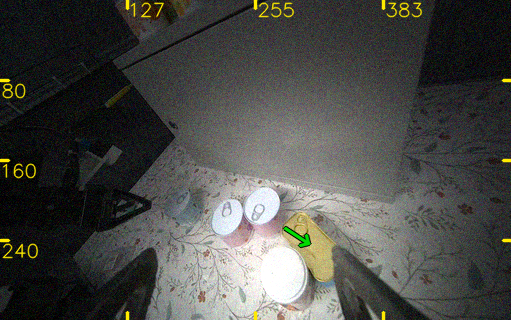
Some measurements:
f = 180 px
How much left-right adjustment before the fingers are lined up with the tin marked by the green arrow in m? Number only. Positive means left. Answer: -0.101
